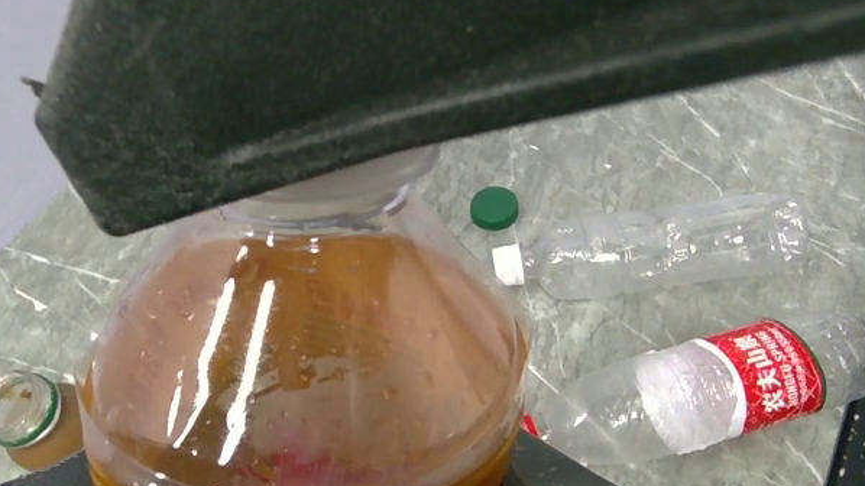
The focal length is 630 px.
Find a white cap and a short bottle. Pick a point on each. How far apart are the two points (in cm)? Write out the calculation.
White cap: at (506, 255), depth ≈ 46.7 cm
Short bottle: at (677, 399), depth ≈ 37.7 cm
Difference across the image ≈ 12.7 cm
Depth difference = 46.7 - 37.7 = 9.0 cm
Straight-line distance = √(difference across the image² + depth difference²) = √(12.7² + 9.0²) = 15.6 cm
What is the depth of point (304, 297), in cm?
6.7
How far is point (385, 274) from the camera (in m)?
0.071
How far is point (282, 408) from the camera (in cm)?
6.4
